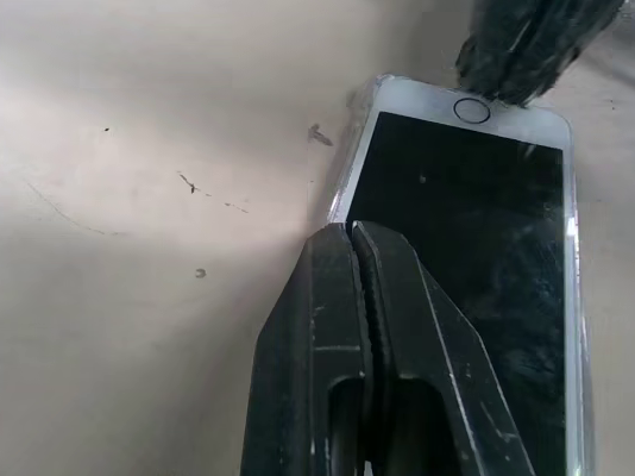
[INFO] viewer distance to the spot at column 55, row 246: 10.0 cm
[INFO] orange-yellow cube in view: no
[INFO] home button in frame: yes
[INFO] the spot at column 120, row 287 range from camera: 9.8 cm
